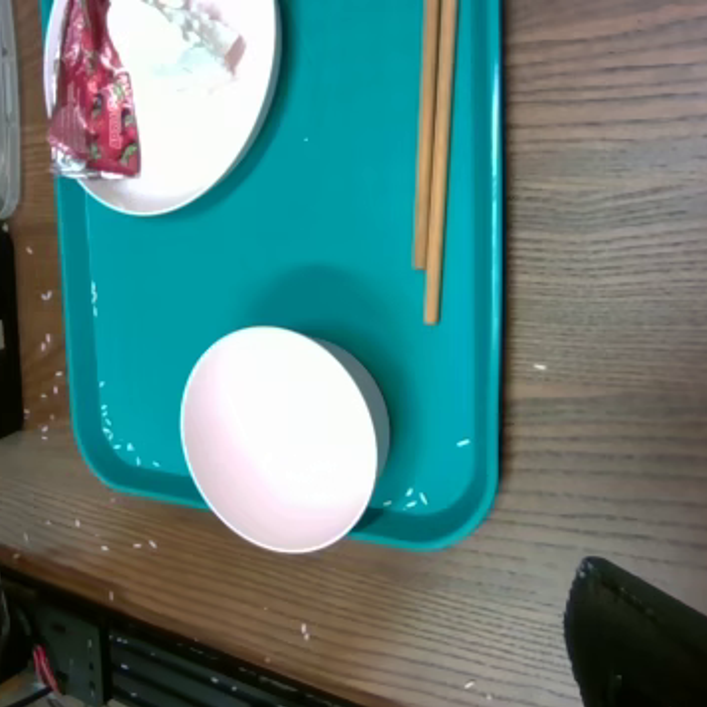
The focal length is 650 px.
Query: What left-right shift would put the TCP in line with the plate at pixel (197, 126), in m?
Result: I'd say 0.054 m to the left.
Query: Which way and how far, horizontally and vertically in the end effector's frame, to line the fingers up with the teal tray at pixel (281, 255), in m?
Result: It's 0.003 m to the left and 0.032 m down.
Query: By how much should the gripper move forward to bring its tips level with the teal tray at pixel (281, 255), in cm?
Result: About 29.2 cm.
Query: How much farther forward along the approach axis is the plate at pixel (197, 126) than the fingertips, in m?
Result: 0.339 m forward.
